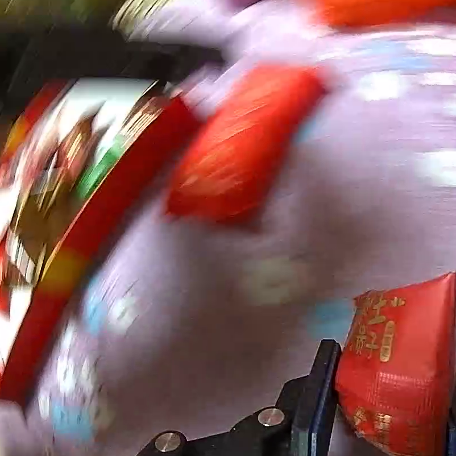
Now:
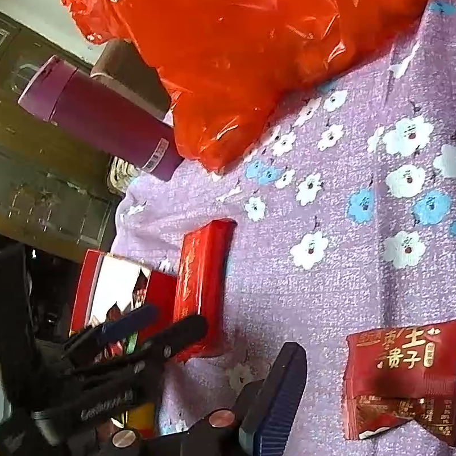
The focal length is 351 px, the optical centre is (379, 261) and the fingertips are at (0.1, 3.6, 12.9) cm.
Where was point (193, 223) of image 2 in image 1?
[273, 59]
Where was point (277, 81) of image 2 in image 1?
out of view
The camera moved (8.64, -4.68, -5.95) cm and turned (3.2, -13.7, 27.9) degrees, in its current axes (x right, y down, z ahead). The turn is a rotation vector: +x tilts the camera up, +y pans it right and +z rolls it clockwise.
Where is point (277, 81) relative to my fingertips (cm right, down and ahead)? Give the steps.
Match in image 1: out of view, so can't triangulate
Estimated depth ≈ 23.2 cm
Right of the camera ≈ -7.8 cm
Down from the camera ≈ -13.6 cm
From the fingertips = (right, down, depth) − fingertips = (-7.8, -13.6, 23.2) − (0.1, 3.6, 12.9) = (-7.9, -17.2, 10.3) cm
Between the fingers? no
